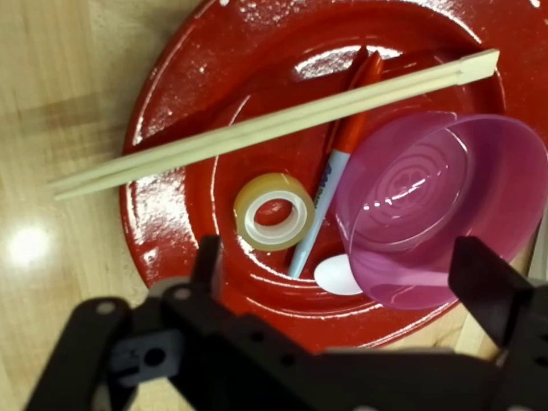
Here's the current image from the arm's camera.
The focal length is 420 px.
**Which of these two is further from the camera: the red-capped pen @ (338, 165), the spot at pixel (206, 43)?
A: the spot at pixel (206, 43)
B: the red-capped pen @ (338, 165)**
B

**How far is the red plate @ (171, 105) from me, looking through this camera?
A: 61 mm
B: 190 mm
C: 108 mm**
B

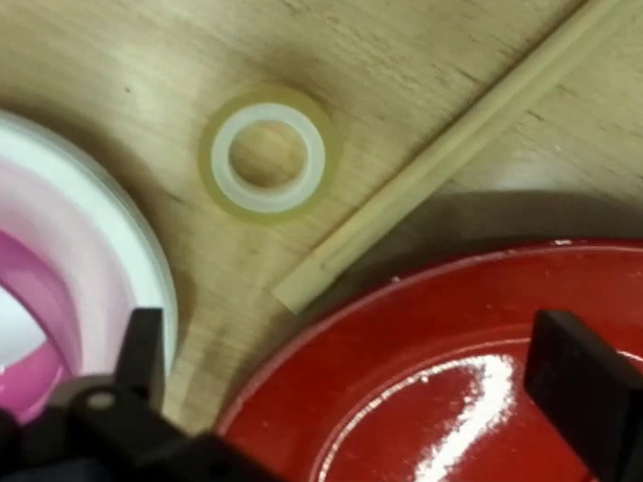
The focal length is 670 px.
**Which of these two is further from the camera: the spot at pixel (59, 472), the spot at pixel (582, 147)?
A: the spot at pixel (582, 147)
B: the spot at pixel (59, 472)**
A

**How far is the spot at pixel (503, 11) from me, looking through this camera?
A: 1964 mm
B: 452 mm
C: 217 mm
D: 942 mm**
C

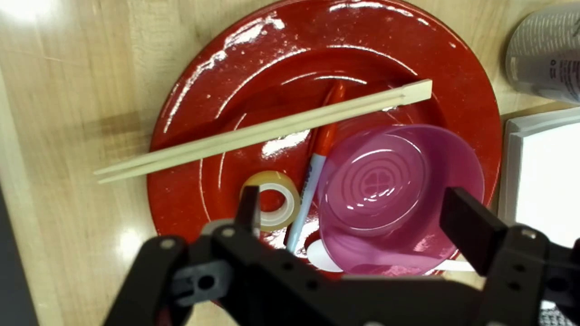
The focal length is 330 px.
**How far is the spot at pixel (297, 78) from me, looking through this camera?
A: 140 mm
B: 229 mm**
B

